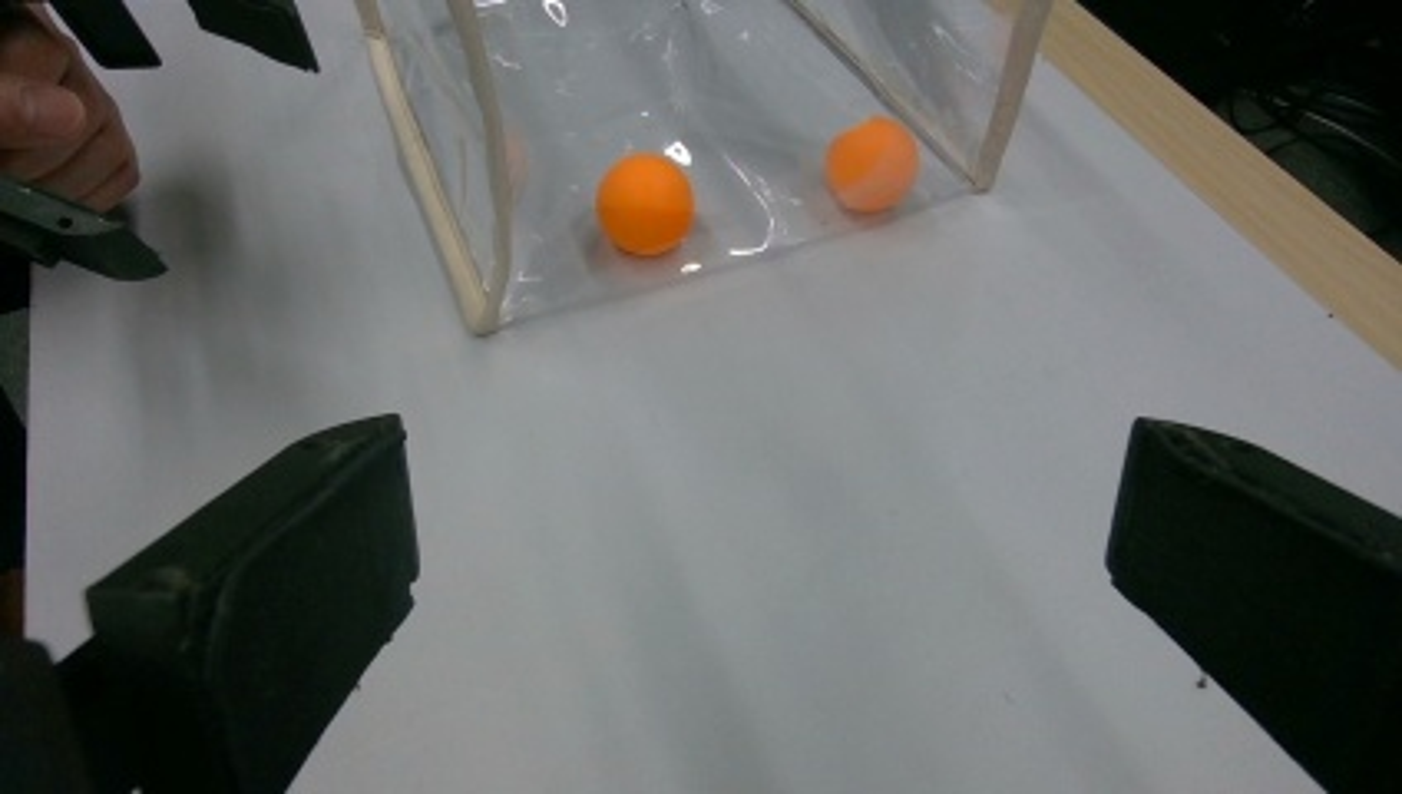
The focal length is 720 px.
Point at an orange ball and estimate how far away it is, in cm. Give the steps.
Position in the image: (646, 206)
Edges: (644, 153), (644, 253)
Size in the image = 253 − 153 = 100 px
Actual size ≈ 4.0 cm
Depth = focal length × actual size / size in the image = 720 × 4.0 / 100 = 28.8 cm
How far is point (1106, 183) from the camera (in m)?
0.350
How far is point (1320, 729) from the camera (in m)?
0.066
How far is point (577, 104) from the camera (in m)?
0.352
